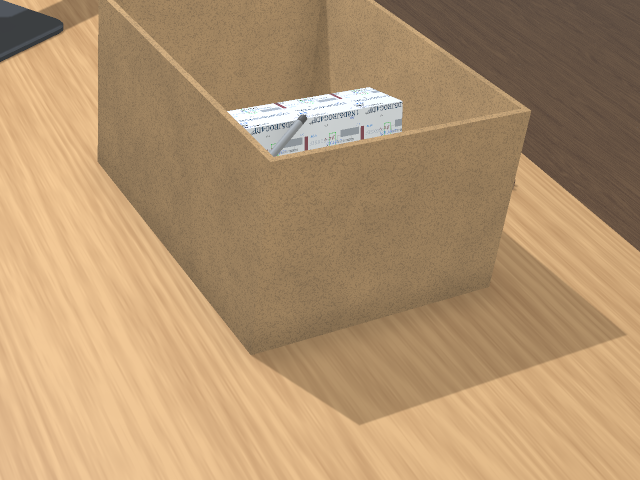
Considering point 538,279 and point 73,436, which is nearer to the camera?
point 73,436

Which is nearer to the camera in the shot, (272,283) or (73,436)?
(73,436)

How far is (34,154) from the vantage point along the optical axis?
1.394 metres

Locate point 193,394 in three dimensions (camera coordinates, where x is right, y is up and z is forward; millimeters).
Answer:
(-118, -144, 1067)

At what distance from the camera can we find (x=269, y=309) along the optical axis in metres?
1.102

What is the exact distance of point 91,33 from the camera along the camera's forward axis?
1.702 metres

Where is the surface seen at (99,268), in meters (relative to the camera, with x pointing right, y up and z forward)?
(-0.235, -0.030, 1.215)

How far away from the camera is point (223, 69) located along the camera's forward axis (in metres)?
1.412

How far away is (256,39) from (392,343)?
0.459m

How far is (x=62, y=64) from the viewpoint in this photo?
1606mm

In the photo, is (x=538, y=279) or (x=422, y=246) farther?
(x=538, y=279)

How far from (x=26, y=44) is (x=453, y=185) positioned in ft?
2.513

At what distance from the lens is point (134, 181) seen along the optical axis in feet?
4.269

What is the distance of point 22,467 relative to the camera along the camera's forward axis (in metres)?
0.967

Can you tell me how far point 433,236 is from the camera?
1.171 m

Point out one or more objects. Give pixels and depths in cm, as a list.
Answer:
- pen (288,135): 115.5 cm

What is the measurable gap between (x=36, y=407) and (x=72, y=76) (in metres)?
0.672

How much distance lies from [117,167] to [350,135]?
0.299m
